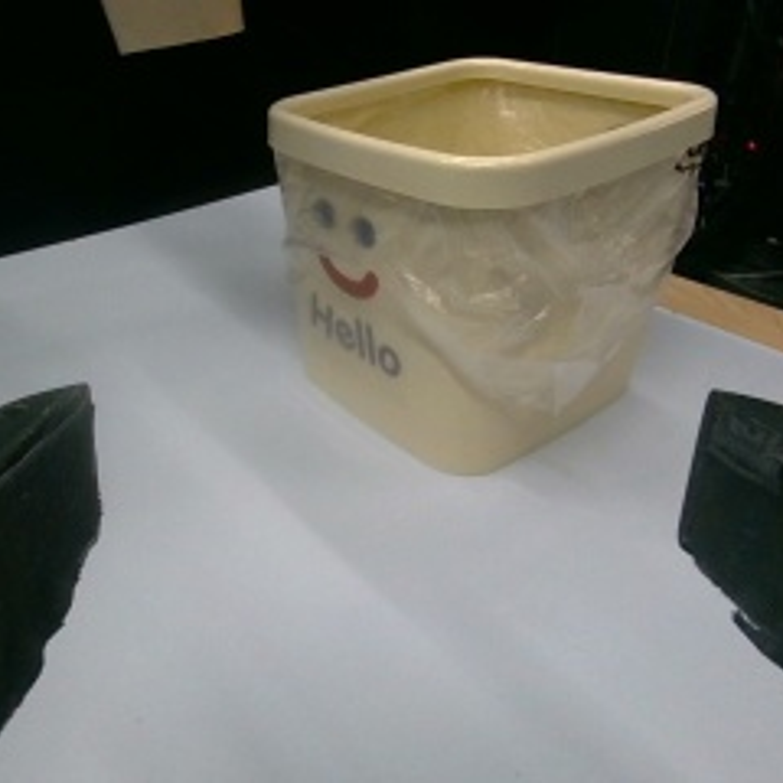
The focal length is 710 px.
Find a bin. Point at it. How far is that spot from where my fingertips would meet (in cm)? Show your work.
Where the fingertips would meet: at (374, 432), depth ≈ 11.2 cm
Bin: at (491, 194), depth ≈ 24.9 cm
Ahead = object depth − fingertip depth = 24.9 − 11.2 = 13.7 cm
Right of the fingertips ≈ 5.2 cm
Down from the fingertips ≈ -7.6 cm
Straight-line distance = √(ahead² + right² + down²) = √(13.7² + 5.2² + (-7.6)²) = 16.5 cm
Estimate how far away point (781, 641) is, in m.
0.078
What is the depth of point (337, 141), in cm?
29.0
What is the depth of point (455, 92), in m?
0.402
